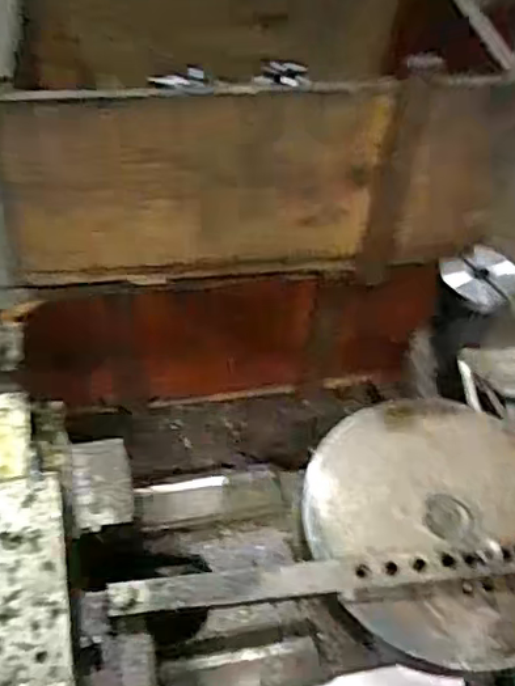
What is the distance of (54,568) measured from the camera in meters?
0.397

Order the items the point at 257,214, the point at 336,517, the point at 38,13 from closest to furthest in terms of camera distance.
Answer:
1. the point at 336,517
2. the point at 257,214
3. the point at 38,13

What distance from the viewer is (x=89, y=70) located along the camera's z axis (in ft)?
2.242

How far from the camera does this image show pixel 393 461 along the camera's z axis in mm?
517

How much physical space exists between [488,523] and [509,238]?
6.535 ft

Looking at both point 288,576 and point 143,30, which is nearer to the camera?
point 288,576

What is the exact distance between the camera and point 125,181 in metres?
0.519

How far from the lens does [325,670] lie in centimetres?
45.7

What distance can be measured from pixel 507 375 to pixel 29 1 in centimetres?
54.4

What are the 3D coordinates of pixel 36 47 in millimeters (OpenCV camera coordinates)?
(-186, -247, 652)

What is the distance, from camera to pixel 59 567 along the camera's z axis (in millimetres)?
398

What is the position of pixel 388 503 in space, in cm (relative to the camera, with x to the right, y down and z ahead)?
(8.7, 10.7, 49.7)

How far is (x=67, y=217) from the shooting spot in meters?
0.522

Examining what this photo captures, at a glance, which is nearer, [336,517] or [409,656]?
[409,656]

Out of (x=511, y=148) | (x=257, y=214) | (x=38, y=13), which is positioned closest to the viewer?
(x=257, y=214)

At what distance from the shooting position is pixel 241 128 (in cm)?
50.6

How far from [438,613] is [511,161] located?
6.620 ft

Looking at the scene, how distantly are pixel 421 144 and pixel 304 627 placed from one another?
32.7 cm

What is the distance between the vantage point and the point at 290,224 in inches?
22.12

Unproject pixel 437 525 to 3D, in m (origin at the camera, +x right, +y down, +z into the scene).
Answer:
(0.118, 0.120, 0.490)

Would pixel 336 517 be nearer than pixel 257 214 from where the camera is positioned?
Yes

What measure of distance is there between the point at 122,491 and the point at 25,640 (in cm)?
13.8

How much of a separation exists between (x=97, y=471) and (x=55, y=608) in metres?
0.127
